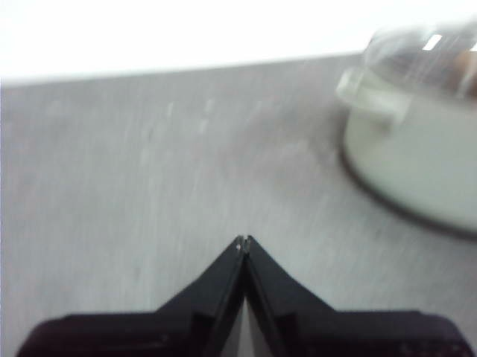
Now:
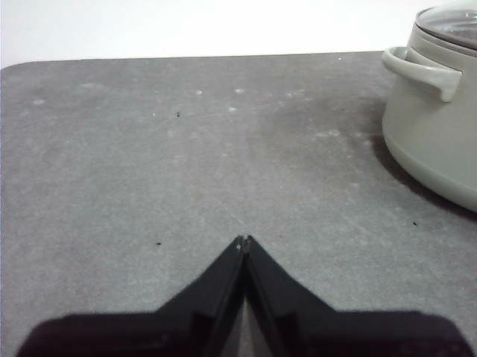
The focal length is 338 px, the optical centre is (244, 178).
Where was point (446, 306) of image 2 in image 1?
hidden
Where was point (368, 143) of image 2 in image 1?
[335, 153]
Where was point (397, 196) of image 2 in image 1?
[362, 205]
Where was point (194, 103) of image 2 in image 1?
[166, 120]
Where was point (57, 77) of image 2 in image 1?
[22, 99]
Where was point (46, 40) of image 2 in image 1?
[8, 60]
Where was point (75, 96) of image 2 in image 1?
[43, 119]
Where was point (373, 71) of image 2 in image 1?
[336, 78]
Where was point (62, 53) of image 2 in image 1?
[25, 72]
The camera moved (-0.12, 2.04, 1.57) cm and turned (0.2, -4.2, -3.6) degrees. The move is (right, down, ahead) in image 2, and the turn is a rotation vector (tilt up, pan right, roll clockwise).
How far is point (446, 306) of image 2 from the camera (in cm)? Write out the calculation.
In image 1: hidden, so can't triangulate
Depth by eye ≈ 23.2 cm
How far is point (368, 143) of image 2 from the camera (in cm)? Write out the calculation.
In image 1: (335, 153)
Lens distortion: small
With the camera's turn undone = (335, 153) rotated by (-0.2, 4.2, 3.6) degrees = (364, 160)
Parallax in y = 160 - 143 = 17 px
Pixels from centre = 160 - 178 = -18 px
Depth = (focal length × move down - pixels from centre × move ahead) / parallax = (338 × 2.04 - (-18) × 1.57) / 17 = (689.52 - (-28.26)) / 17 = 717.78 / 17 = 42.2 cm
